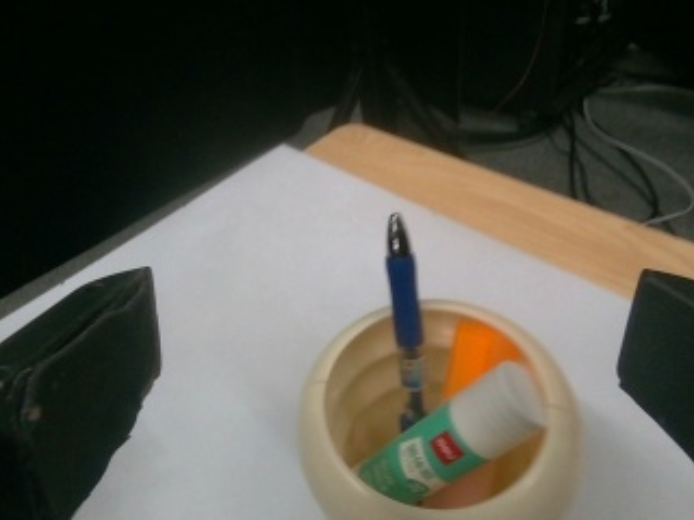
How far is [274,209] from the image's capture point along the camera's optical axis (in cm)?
42.2

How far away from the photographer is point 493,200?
0.418 m

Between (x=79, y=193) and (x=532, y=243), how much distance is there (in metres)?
0.972

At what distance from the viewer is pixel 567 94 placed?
4.923ft

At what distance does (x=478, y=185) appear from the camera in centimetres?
43.6

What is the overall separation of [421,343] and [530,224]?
24.7 cm

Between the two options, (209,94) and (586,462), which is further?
(209,94)

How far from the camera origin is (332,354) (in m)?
0.186

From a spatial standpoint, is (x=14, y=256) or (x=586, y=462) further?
(x=14, y=256)

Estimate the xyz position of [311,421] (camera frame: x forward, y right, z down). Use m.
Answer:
(0.168, -0.013, 0.058)

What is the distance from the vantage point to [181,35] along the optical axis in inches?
40.51

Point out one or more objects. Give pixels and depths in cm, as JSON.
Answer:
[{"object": "green-and-white glue stick", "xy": [456, 434], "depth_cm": 16.5}, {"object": "blue pen", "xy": [402, 304], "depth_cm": 17.7}]

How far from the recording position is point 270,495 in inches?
9.72

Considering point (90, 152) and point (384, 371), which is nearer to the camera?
point (384, 371)

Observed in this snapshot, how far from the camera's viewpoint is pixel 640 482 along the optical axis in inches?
8.93

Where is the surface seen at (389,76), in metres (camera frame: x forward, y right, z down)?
(1.398, 0.125, -0.544)

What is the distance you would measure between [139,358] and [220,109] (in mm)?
1206

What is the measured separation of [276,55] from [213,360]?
111.2 centimetres
